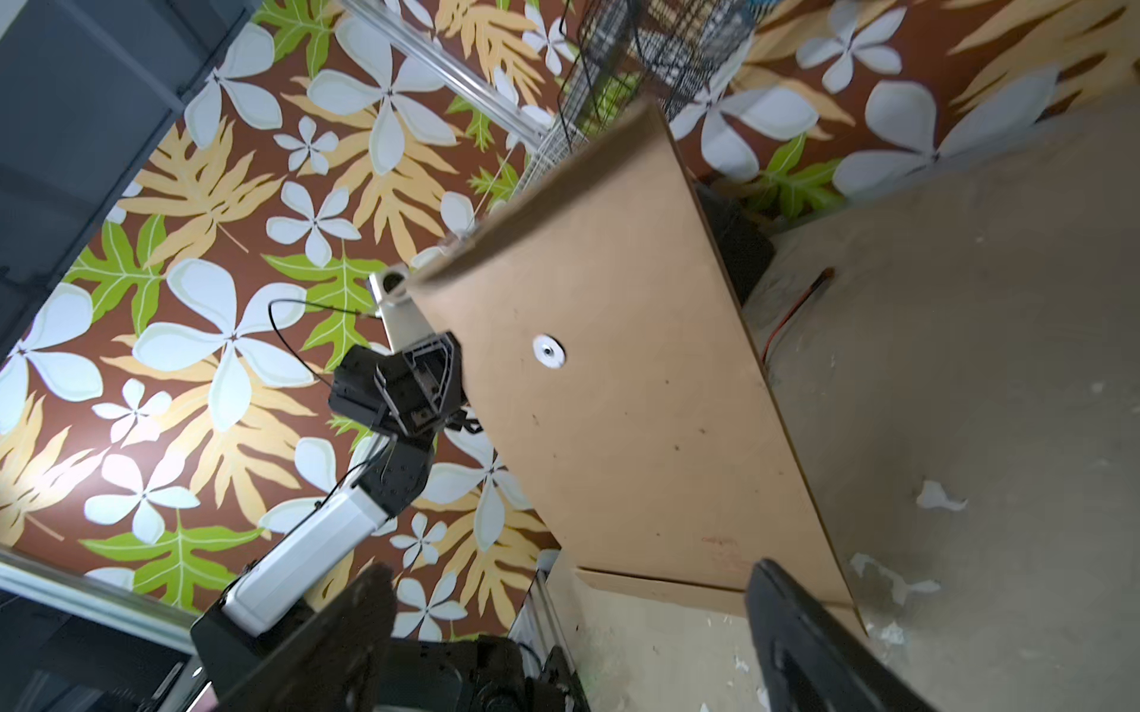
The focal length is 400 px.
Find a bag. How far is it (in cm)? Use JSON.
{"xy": [623, 420], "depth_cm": 25.4}
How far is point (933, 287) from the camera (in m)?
0.38
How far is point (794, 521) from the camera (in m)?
0.22
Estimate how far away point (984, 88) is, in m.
0.39
